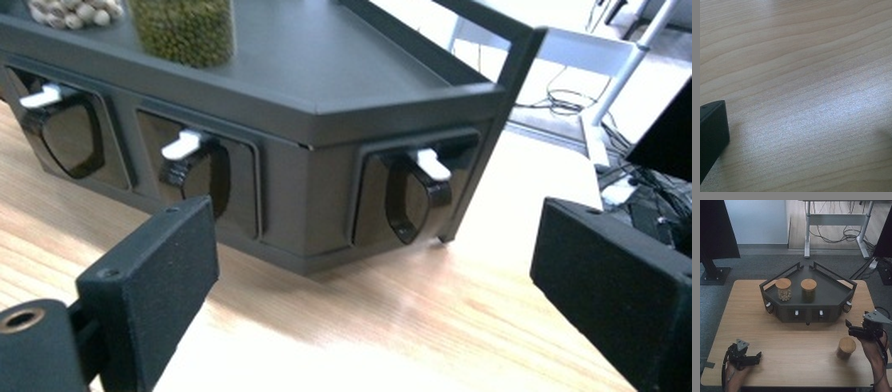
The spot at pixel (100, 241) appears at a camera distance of 28.8 cm.
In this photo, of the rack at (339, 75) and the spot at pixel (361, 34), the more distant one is the spot at pixel (361, 34).
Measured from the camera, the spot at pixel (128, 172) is 25.6 cm away.
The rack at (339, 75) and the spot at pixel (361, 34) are 9.0 cm apart.
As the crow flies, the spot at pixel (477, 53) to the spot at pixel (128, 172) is 216.7 cm.
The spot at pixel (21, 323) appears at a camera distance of 5.6 cm.
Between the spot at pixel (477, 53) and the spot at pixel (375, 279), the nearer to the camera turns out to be the spot at pixel (375, 279).
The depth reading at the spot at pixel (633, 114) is 193.4 cm.
